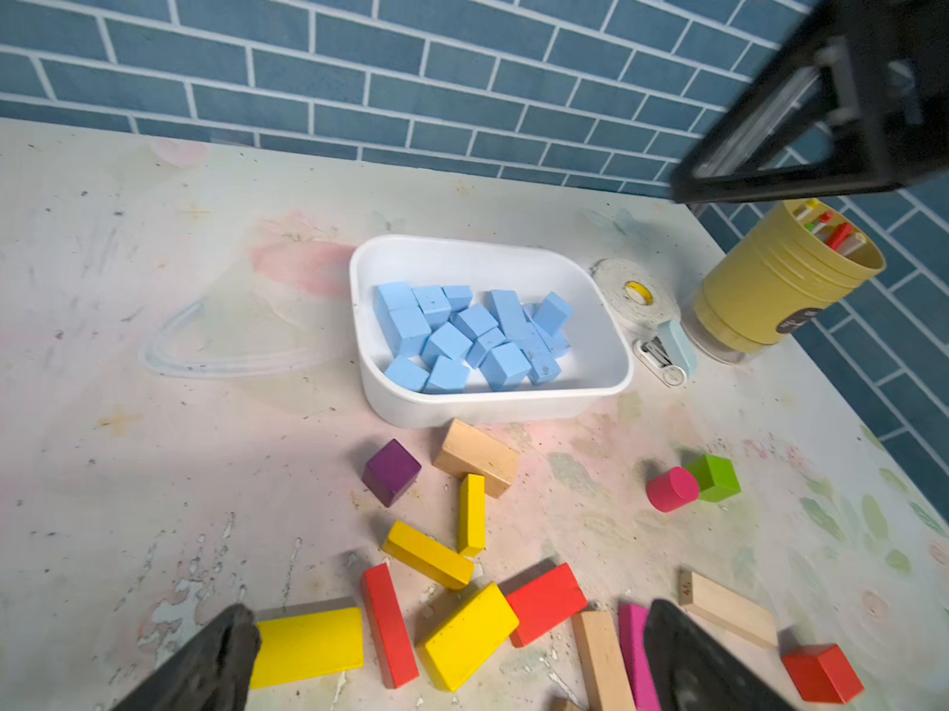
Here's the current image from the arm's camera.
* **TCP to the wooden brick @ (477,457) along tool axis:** 183 millimetres
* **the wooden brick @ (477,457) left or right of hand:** right
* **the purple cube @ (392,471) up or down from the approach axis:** down
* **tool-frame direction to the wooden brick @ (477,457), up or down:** down
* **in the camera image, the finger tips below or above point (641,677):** above
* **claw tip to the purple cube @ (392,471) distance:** 186 millimetres
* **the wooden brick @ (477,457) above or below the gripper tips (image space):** above
